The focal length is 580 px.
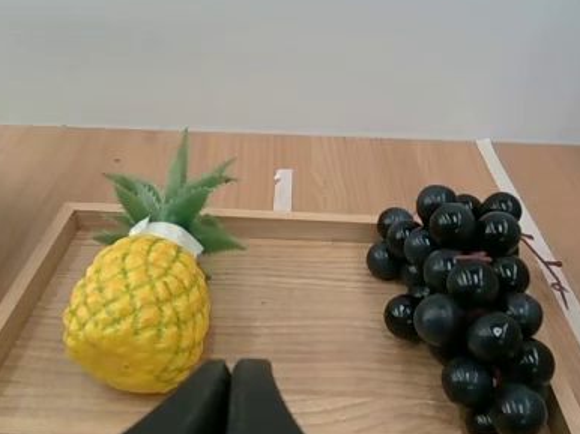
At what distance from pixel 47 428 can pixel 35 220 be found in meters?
0.19

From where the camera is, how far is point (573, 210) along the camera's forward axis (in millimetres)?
406

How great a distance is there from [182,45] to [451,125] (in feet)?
0.74

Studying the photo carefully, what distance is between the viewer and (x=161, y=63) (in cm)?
46.3

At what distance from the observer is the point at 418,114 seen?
18.90 inches

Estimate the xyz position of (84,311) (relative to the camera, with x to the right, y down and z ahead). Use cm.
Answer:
(-8.0, 3.7, 22.9)

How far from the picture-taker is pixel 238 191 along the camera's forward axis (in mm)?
411

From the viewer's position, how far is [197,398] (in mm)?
92

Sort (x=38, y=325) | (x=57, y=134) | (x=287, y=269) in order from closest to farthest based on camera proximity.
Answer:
(x=38, y=325)
(x=287, y=269)
(x=57, y=134)

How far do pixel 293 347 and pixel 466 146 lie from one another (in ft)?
0.90

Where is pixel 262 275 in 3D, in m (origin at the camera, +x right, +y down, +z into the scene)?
(-0.015, 0.033, 0.327)

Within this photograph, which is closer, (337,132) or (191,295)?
(191,295)

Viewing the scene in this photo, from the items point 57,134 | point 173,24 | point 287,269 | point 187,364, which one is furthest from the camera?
point 57,134

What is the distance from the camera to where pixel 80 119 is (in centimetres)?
49.0

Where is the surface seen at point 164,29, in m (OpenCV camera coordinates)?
(-0.095, -0.143, 0.447)

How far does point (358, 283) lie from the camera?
0.32m

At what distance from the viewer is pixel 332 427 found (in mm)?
246

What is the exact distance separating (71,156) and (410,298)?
29.4cm

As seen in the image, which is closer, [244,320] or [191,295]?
[191,295]

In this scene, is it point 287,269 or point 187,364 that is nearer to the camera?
point 187,364

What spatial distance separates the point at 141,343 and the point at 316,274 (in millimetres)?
127

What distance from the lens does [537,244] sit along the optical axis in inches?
14.66

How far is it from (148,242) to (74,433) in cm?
8.4
